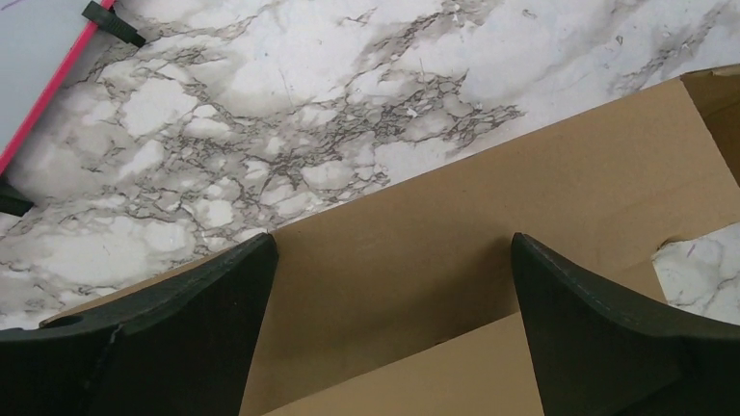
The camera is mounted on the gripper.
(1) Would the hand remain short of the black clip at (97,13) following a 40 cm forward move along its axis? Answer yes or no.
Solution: no
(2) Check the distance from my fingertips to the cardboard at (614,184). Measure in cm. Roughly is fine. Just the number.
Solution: 8
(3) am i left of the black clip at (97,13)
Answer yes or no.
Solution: no
